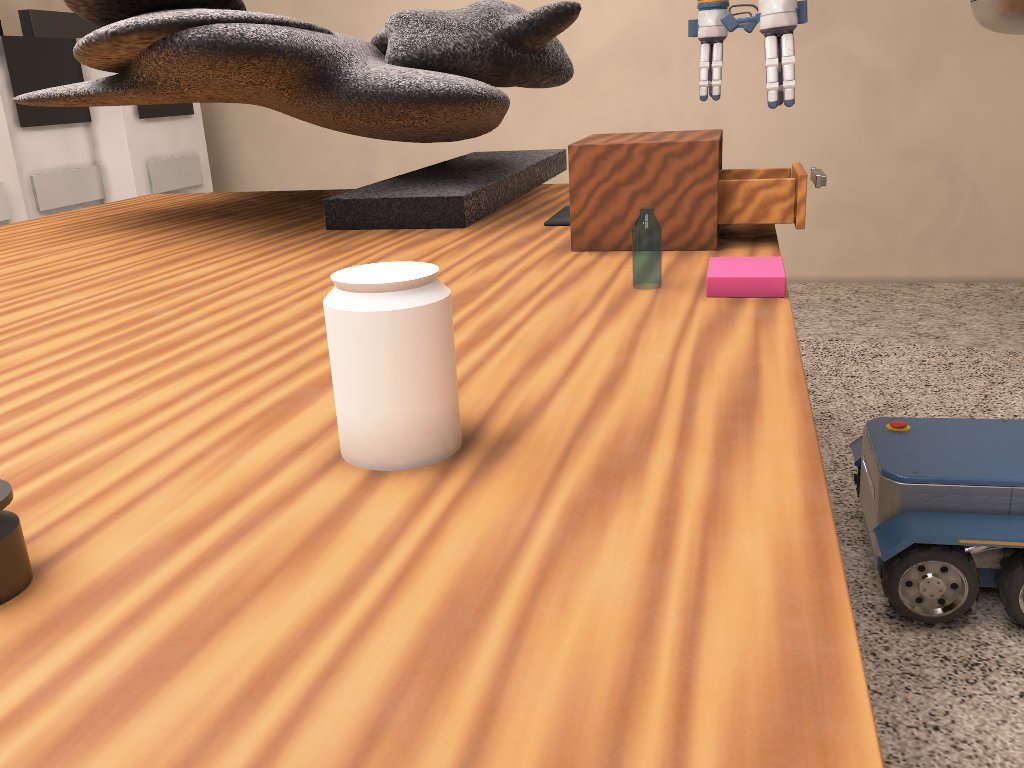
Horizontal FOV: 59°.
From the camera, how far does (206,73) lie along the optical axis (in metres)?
1.494

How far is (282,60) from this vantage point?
4.835ft

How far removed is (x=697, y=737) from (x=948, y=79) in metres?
4.275

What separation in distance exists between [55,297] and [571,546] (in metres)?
1.028

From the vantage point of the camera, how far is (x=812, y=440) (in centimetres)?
64.7

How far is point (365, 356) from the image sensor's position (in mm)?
610

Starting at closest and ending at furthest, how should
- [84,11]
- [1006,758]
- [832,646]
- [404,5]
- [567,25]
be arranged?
[832,646] < [1006,758] < [84,11] < [567,25] < [404,5]

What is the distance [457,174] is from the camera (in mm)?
2045

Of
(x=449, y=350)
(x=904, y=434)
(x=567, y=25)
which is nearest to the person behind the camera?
(x=449, y=350)

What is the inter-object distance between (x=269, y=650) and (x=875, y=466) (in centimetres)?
155.9

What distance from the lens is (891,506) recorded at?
1.700 m

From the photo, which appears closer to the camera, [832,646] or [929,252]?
[832,646]

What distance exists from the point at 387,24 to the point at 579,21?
8.204 ft

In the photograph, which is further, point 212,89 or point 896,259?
point 896,259

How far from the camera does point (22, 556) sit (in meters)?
0.504

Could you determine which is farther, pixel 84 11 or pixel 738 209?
pixel 84 11

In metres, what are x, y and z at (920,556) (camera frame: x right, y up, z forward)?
(0.733, -0.309, 1.623)

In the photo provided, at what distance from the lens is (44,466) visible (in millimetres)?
675

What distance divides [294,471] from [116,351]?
0.441m

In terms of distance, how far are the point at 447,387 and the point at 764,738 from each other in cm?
34.3

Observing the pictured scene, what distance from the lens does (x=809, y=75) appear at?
160.01 inches

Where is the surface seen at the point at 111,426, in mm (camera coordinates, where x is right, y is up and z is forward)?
(-332, -35, 751)

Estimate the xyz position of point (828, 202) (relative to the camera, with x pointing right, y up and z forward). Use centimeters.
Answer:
(147.5, 84.6, 421.7)
